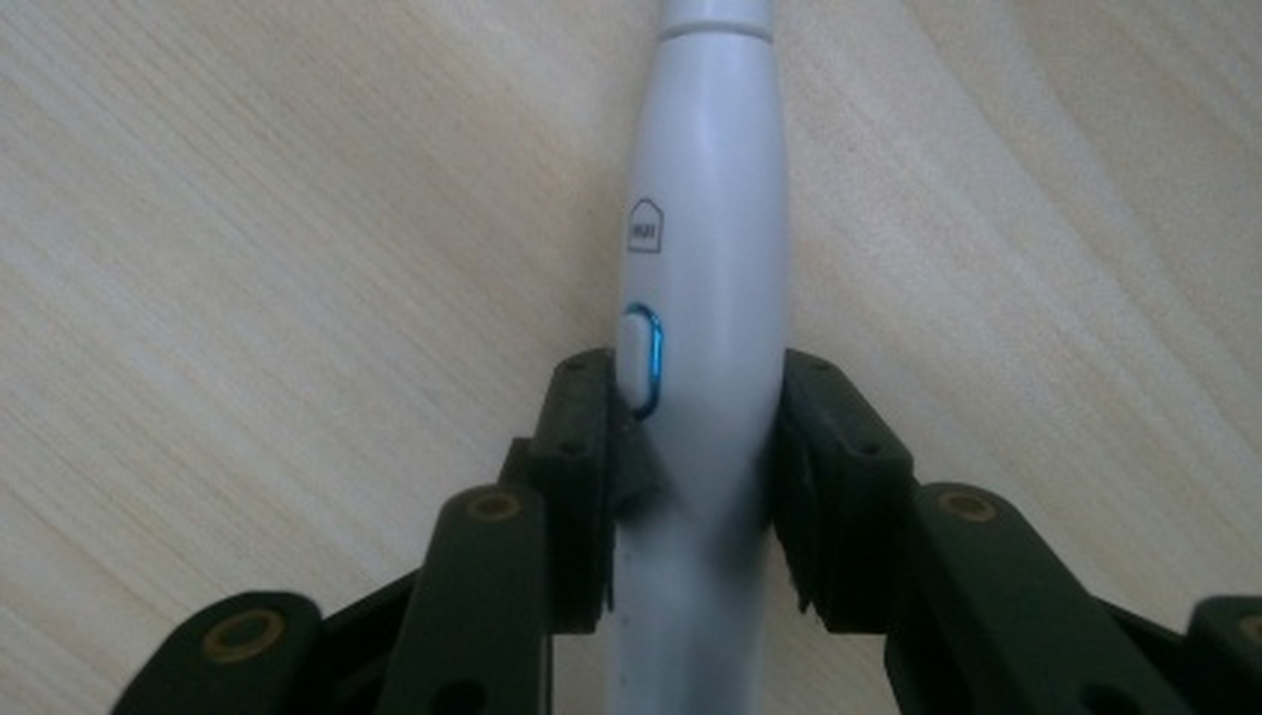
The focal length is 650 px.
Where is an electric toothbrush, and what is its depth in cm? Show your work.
Pixel: (706, 299)
Opposite edges: (616, 354), (780, 361)
Span in pixels = sqrt((780 - 616)^2 + (361 - 354)^2) = 164 px
Actual span: about 2.1 cm
Distance from the camera = focal length * actual span / span in pixels = 650 * 2.1 / 164 = 8.3 cm
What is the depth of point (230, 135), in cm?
11.1
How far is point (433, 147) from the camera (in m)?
0.110
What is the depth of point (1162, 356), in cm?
11.2
